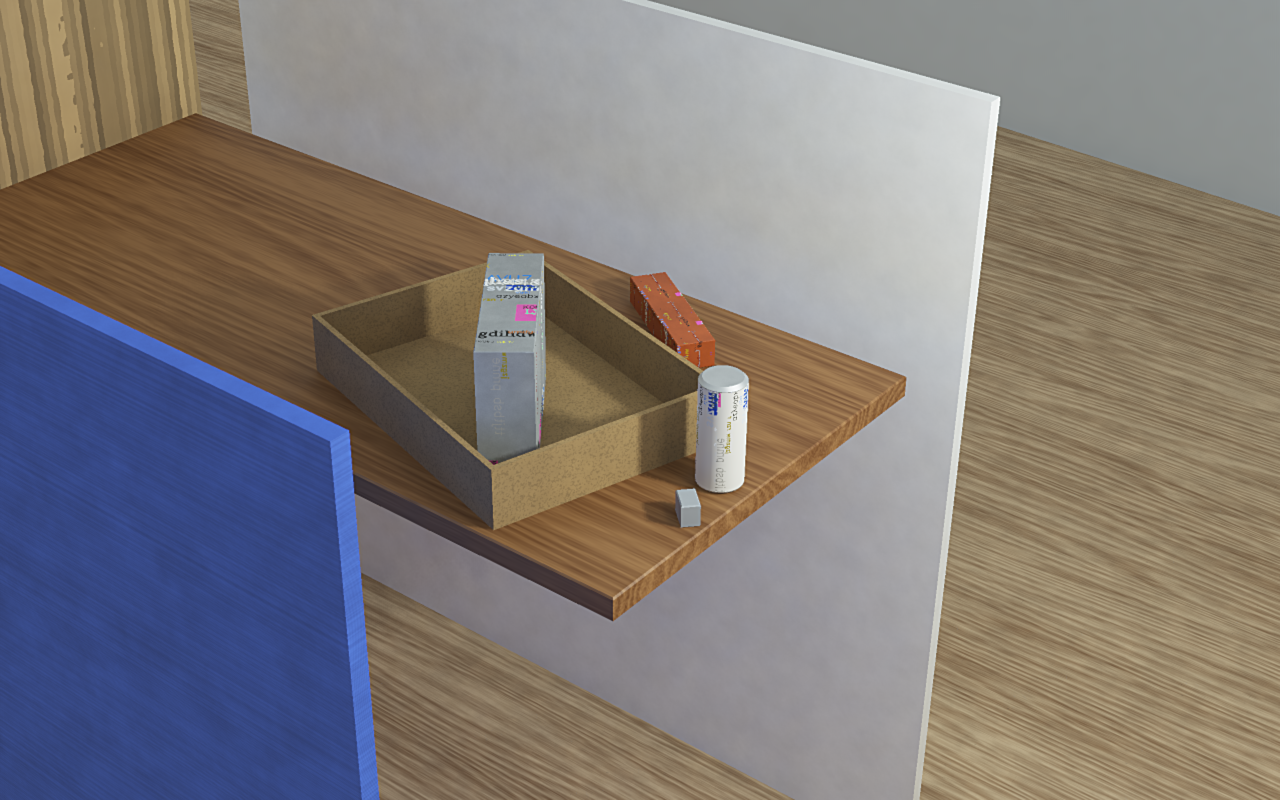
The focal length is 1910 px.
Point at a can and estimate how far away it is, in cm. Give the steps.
Pixel: (721, 429)
Edge pixels: (718, 493), (724, 365)
Size in the image = sqrt((724 - 718)**2 + (493 - 365)**2) = 128 px
True size ~ 14.1 cm
Distance = focal length * true size / size in the image = 1910 * 14.1 / 128 = 210.4 cm
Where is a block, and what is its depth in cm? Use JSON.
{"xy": [687, 508], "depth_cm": 198.4}
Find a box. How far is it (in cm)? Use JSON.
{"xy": [510, 357], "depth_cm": 197.7}
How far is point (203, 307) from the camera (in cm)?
239.8
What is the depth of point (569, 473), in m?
2.019
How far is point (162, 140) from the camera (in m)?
2.840
